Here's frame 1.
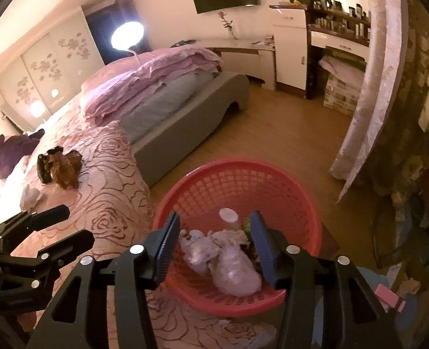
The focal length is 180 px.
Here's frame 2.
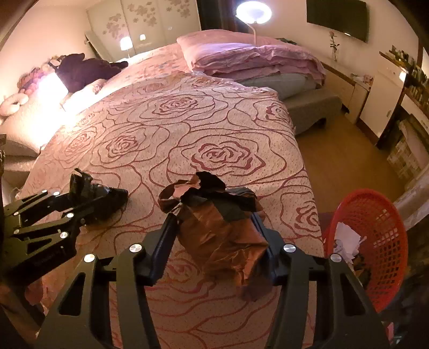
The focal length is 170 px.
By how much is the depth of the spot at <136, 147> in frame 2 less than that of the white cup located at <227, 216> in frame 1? 74 mm
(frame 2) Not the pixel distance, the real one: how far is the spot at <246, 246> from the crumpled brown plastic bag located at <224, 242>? Around 12 mm
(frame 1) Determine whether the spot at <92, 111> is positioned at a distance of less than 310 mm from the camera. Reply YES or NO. NO
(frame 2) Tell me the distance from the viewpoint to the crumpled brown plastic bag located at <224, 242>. Around 89 mm
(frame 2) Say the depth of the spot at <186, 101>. Around 273 mm
